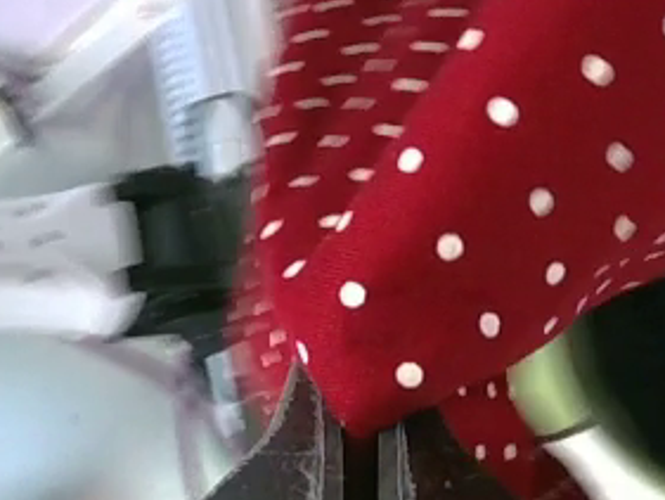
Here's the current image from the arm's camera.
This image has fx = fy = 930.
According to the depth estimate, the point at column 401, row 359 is 4.4 in from the camera.
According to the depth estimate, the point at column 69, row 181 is 30.0 in from the camera.
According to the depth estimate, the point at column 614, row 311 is 13.9 in from the camera.
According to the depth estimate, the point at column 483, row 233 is 4.6 in from the camera.
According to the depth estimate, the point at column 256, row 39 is 25.4 in from the camera.
